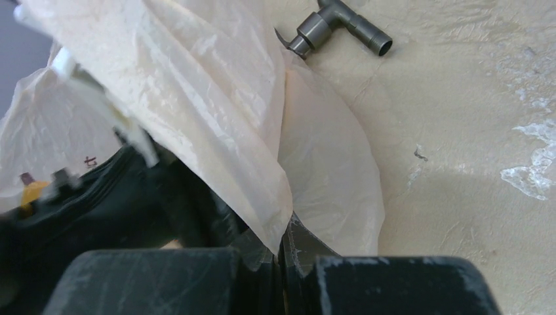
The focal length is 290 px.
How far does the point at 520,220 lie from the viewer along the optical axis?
0.22m

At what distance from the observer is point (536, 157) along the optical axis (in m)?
0.21

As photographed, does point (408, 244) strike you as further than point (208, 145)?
Yes

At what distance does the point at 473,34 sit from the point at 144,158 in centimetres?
27.4

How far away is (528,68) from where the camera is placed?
0.22m

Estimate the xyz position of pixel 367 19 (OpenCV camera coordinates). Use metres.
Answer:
(0.085, -0.143, 0.285)

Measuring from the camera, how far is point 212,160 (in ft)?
0.32

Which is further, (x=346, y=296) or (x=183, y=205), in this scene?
(x=183, y=205)

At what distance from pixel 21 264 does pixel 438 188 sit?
0.907ft

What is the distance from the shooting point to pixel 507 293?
0.22 m

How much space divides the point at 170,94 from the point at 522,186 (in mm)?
258

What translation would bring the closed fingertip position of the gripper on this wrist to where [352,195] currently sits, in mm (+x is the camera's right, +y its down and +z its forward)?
(63, 4, 104)

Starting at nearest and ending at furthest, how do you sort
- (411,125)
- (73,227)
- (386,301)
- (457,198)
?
(386,301) → (73,227) → (457,198) → (411,125)

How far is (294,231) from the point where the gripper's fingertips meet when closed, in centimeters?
4.9

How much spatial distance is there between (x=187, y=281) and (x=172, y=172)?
0.392 ft

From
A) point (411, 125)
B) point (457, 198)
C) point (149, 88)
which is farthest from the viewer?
point (411, 125)

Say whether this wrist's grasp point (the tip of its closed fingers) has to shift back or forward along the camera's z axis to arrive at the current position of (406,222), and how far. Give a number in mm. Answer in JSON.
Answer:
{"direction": "forward", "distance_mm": 108}

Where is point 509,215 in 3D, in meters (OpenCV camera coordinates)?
(0.178, 0.042, 0.221)

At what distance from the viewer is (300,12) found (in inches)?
12.77

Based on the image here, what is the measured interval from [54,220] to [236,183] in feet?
0.31

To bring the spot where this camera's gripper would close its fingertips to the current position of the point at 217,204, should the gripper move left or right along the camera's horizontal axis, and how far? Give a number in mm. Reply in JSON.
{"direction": "left", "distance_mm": 32}

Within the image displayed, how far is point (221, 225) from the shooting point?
0.491 ft

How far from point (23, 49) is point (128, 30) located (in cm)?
68.5

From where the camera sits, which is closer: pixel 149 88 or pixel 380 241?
pixel 149 88

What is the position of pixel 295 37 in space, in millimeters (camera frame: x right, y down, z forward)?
(13, -129, 297)

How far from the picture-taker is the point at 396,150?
0.27 metres

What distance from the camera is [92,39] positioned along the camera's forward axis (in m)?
0.10
